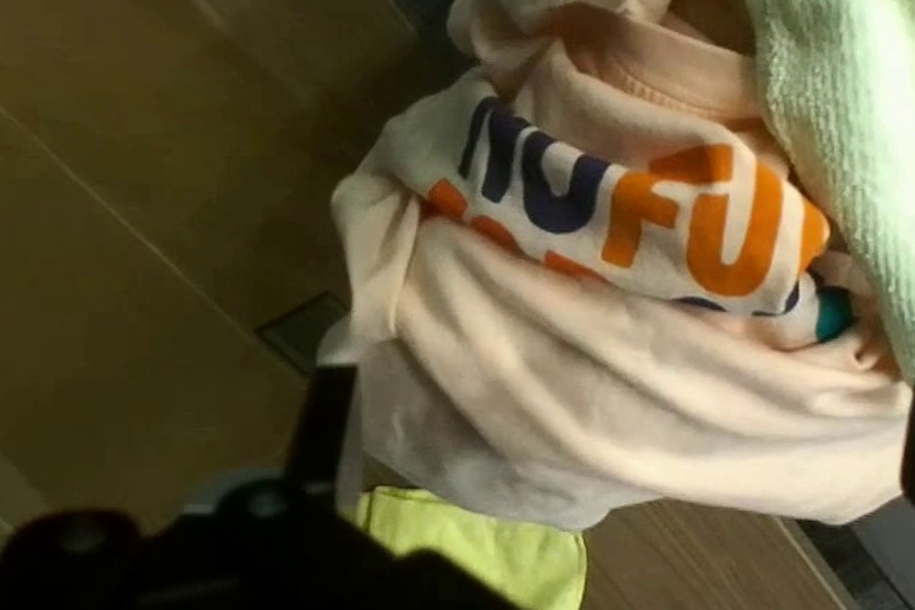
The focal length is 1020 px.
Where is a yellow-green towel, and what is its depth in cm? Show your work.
Location: (524, 557)
Edge pixels: (378, 489), (583, 591)
Size in pixels = √((583 - 378)² + (591 - 489)²) = 229 px
Real size ≈ 16.2 cm
Distance = focal length · real size / size in pixels = 1020 · 16.2 / 229 = 72.2 cm
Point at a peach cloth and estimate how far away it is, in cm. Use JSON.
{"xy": [573, 397], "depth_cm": 29.2}
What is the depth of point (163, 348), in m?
0.467
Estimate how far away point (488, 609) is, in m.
0.090
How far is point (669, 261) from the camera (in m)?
0.261
